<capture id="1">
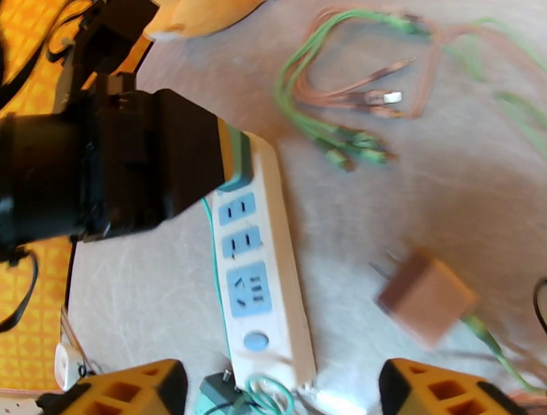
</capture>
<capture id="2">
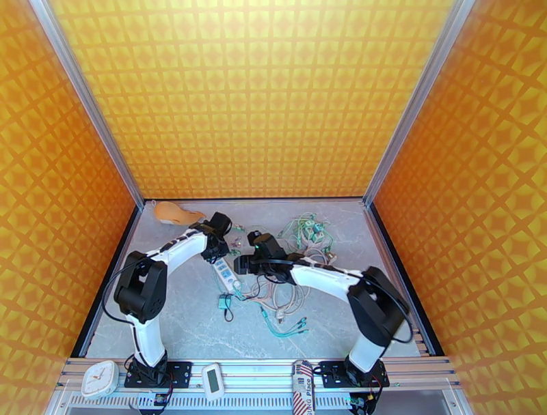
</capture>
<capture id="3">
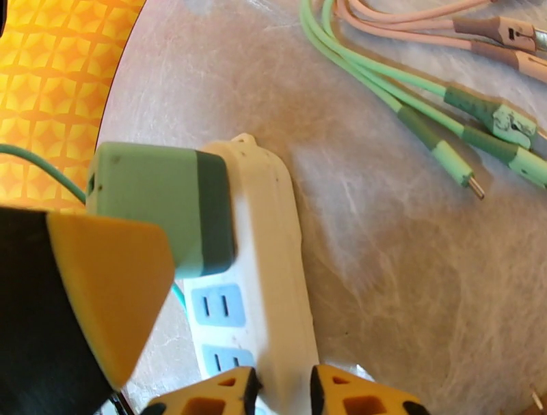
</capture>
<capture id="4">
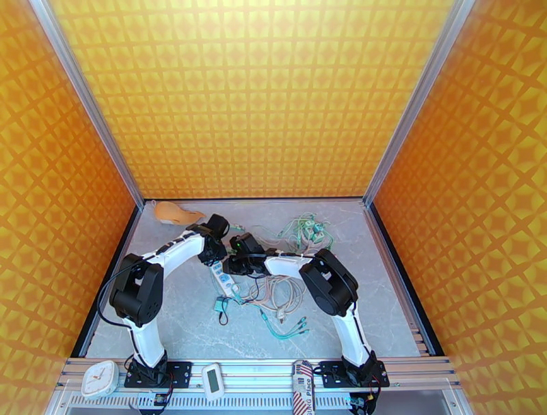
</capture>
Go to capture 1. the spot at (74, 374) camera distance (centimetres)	34.1
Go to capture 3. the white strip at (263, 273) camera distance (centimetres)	9.4
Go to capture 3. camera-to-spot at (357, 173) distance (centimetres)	9.9
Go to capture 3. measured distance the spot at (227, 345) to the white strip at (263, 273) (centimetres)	3.4
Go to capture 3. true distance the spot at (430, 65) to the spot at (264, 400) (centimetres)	13.4
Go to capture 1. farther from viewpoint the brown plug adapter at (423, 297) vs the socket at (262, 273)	socket
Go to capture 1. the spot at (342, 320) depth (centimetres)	17.8
